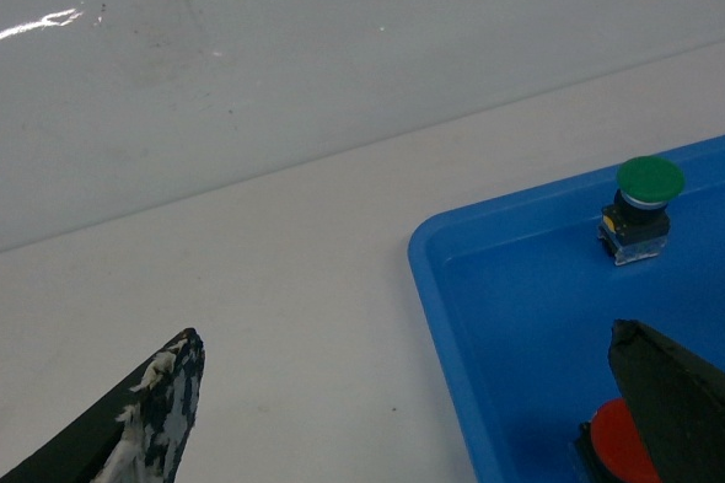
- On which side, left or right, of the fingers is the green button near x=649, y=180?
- right
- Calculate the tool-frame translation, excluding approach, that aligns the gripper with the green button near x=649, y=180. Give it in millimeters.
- 169 millimeters right, 57 millimeters down
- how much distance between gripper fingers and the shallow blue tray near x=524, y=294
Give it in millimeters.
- approximately 278 millimeters
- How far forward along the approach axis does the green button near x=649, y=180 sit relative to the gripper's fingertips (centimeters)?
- approximately 20.7 centimeters
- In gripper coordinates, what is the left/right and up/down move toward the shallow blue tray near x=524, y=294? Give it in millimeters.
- 106 millimeters right, 149 millimeters down
